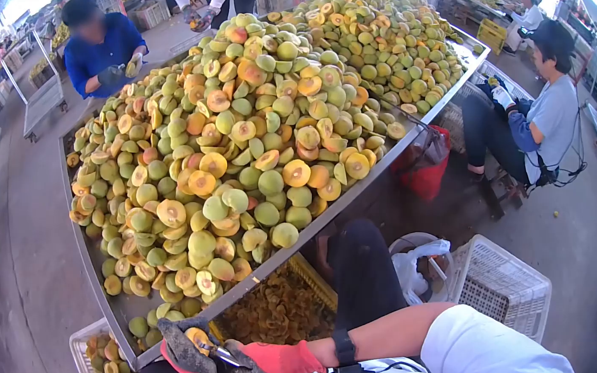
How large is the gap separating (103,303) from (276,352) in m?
0.472

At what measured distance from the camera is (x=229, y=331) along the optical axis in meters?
0.757

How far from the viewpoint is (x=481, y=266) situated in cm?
83.6

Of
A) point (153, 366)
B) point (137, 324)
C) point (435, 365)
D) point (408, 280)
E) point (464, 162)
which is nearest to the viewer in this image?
point (435, 365)

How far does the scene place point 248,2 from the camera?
1.159 metres

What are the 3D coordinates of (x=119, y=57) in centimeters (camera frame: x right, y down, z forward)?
(-85.6, -65.5, 94.7)

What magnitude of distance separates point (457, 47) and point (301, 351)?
176.8 centimetres

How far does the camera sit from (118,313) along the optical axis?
1.596 ft

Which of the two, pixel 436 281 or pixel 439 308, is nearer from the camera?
pixel 439 308

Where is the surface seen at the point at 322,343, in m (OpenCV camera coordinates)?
(0.039, 0.220, 0.320)

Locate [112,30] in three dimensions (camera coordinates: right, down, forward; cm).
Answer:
(-90.6, -81.4, 89.2)

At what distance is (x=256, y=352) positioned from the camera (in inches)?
12.24

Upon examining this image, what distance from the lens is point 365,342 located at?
30.6 cm

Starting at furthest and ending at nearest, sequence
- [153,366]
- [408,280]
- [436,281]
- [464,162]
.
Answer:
[464,162] > [436,281] > [408,280] > [153,366]

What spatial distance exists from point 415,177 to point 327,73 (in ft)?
1.807

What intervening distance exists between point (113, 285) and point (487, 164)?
1.677 meters

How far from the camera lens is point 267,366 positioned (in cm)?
29.0

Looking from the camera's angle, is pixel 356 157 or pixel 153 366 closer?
pixel 153 366

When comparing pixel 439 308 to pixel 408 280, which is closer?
pixel 439 308

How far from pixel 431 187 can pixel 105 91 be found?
1635mm

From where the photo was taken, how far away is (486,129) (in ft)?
3.545

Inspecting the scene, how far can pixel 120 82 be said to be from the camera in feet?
3.126

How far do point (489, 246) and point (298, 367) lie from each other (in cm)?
82.2
